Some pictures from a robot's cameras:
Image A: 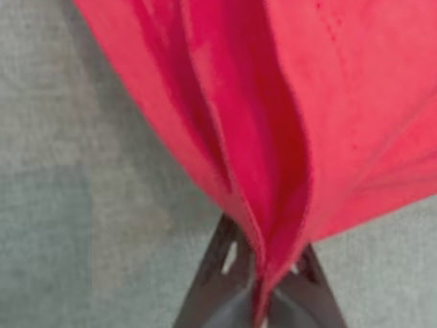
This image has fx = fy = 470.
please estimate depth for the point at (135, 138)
12.7 cm
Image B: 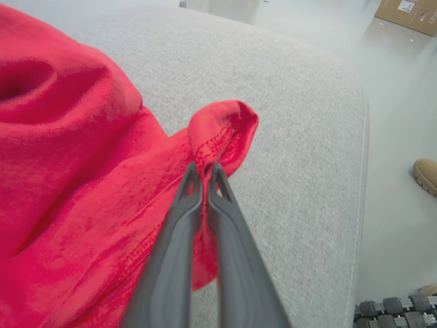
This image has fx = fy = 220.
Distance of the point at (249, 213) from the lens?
16.2 cm
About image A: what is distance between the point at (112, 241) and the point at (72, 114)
3.4 cm
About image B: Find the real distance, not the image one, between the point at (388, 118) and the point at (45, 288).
123.2 cm
